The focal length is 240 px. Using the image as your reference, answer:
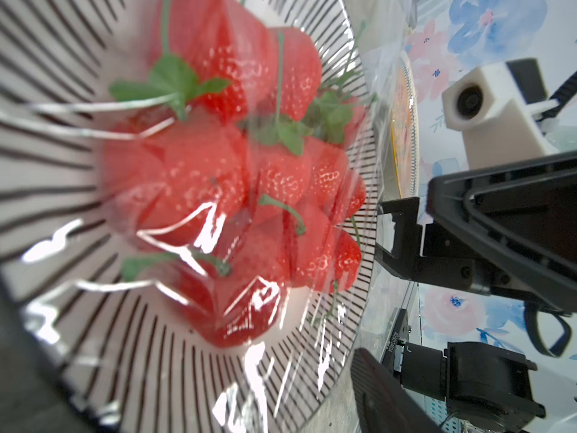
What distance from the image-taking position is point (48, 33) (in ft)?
0.185

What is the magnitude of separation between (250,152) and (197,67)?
28mm

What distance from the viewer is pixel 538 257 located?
4.12 inches

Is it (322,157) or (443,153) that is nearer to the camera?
(322,157)

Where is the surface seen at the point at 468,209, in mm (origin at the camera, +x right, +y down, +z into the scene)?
(73, -3, 105)

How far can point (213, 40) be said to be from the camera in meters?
0.071

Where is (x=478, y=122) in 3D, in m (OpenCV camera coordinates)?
(0.127, -0.060, 0.175)

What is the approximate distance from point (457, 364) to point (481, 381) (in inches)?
1.13

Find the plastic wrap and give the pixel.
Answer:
(192,232)

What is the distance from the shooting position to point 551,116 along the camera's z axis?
170mm

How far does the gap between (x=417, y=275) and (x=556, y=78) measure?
527 mm

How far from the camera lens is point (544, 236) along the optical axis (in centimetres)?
11.8

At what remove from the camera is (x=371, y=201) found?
19.9cm

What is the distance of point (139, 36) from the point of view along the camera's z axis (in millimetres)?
72

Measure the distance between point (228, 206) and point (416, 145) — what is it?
0.438 metres

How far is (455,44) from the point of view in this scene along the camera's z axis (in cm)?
52.4

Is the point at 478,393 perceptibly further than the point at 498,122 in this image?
Yes

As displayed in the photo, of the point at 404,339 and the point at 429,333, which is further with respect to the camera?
the point at 429,333
